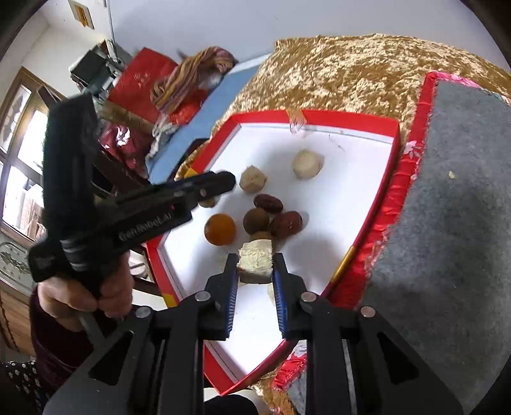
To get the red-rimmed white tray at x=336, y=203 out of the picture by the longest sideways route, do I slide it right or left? Left
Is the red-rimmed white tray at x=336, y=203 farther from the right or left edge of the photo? Left
